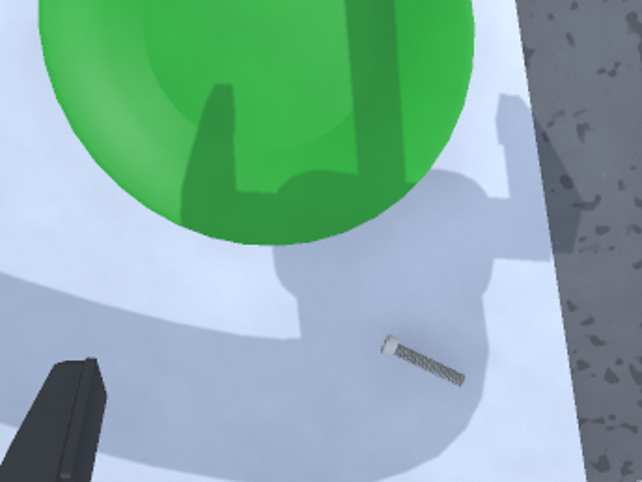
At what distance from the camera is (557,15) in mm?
285

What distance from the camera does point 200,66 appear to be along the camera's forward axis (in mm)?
310

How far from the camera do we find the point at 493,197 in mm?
319

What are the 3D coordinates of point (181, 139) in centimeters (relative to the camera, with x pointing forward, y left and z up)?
(32.2, 5.7, 4.2)

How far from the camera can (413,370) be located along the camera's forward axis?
363 millimetres

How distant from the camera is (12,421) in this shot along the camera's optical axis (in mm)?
419

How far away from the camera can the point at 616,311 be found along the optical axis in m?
0.334

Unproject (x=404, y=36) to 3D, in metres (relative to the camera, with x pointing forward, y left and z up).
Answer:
(0.287, -0.031, 0.075)

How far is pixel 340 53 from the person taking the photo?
0.299 meters

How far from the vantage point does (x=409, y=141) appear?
29.8cm

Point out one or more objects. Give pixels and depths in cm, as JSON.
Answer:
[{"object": "bolt", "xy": [420, 361], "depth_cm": 35.2}, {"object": "plate", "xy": [256, 21], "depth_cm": 29.9}]
